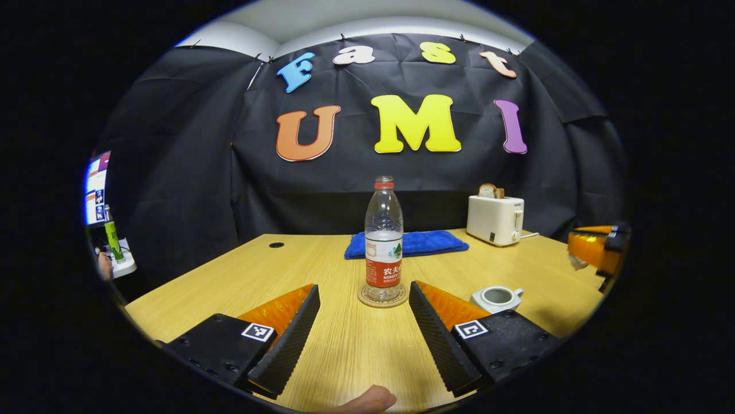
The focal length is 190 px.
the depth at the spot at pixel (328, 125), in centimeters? 64.0 centimeters
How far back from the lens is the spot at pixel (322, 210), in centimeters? 66.6 centimeters
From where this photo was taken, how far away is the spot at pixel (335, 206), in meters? 0.659 meters
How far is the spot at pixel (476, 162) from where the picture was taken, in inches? 23.8 inches
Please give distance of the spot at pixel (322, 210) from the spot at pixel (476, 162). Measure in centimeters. 63.5 centimeters
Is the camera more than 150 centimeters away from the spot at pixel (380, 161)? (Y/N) N
